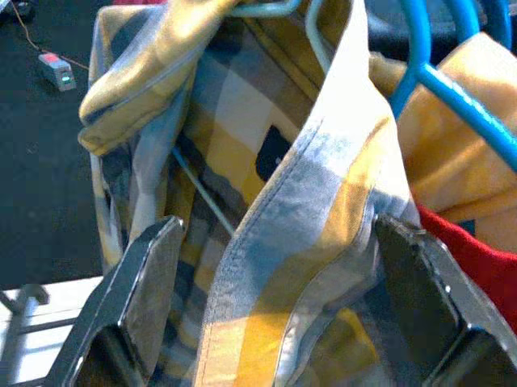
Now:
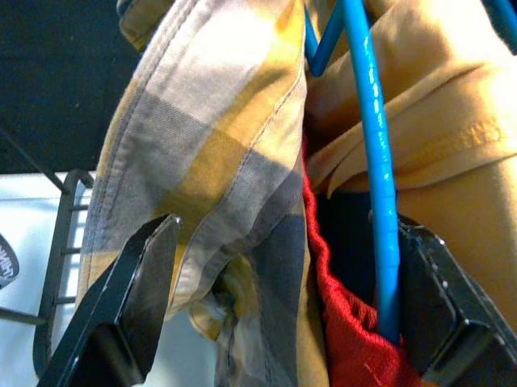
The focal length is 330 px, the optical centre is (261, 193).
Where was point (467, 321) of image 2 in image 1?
on the gripper
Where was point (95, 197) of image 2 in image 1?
[235, 252]
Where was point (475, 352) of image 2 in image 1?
on the gripper
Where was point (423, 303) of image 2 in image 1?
on the gripper
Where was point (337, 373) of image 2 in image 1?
out of view
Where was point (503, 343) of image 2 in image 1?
on the gripper
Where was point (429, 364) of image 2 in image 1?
on the gripper
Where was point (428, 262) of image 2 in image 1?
on the gripper
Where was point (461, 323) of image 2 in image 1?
on the gripper
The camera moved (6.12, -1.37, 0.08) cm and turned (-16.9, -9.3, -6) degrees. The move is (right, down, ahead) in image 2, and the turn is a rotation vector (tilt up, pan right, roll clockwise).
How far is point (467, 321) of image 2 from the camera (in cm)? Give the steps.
Same point in image 1: it moves with the camera, so can't triangulate
Depth ≈ 6.4 cm
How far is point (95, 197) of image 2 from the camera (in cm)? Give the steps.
Same point in image 1: (235, 252)
Lens distortion: small
Corrected for the turn = (235, 252) rotated by (16.9, 9.3, 6) degrees = (288, 154)
Shift in x = 288 - 95 = 193 px
Pixels from centre = 288 - 261 = 27 px
Depth = (focal length × move right - pixels from centre × move ahead) / shift = (330 × 6.12 - 27 × 0.08) / 193 = (2019.6 - 2.16) / 193 = 2017.44 / 193 = 10.5 cm
